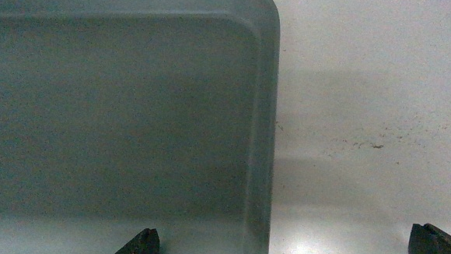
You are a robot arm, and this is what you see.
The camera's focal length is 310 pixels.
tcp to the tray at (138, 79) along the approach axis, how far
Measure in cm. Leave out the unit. 6.3
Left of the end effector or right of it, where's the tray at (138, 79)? left
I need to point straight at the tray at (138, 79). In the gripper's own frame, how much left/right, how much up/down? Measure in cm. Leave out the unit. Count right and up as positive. [-6.2, 3.4]
